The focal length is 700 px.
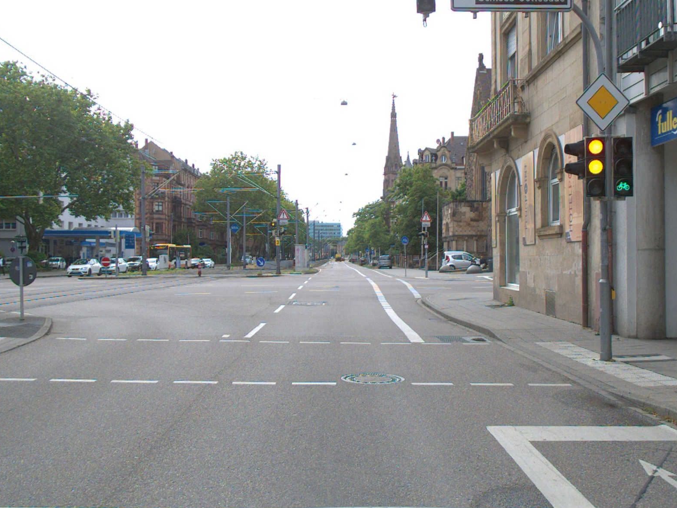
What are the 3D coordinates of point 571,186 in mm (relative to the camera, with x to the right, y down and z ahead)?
(4844, -1334, 14417)

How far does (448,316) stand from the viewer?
1856 cm

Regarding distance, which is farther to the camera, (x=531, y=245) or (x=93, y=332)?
(x=531, y=245)

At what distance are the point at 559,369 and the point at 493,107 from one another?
11690mm

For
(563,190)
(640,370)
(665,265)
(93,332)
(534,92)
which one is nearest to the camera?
(640,370)

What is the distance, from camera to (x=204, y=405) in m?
7.03

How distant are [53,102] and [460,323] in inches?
2493

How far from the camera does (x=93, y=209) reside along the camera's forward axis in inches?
2952

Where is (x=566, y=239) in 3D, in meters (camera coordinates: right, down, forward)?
(4.89, -0.30, 14.89)

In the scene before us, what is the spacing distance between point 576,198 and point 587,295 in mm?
1976

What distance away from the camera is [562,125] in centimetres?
1509

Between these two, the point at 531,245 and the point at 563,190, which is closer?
the point at 563,190

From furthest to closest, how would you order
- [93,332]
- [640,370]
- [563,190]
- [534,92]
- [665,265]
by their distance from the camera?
[534,92] → [563,190] → [93,332] → [665,265] → [640,370]

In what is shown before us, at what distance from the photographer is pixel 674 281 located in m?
12.1

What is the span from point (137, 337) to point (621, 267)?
877cm

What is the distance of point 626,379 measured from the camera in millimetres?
8344

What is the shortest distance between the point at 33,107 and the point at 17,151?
12.6 meters

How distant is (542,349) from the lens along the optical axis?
11.2m

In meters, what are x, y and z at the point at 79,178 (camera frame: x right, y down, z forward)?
(-26.07, -7.24, 70.95)

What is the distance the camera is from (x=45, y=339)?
11962 mm

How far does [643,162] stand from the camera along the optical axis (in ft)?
39.6

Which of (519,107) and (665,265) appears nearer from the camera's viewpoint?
(665,265)

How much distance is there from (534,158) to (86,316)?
37.7 ft
